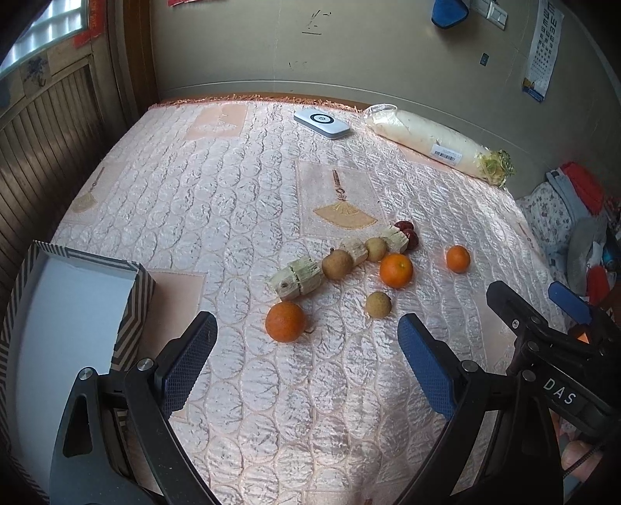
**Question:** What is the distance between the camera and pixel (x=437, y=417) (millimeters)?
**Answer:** Pixel (x=437, y=417) sits about 159 mm away.

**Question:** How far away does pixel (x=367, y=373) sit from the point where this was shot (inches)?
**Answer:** Close to 7.1 in.

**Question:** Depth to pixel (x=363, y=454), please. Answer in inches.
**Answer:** Somewhere near 5.5 in.

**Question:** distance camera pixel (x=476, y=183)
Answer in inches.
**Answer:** 14.5 in.

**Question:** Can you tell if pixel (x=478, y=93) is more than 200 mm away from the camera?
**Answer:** yes

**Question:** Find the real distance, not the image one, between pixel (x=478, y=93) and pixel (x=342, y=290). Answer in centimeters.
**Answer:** Approximately 88.5 cm.

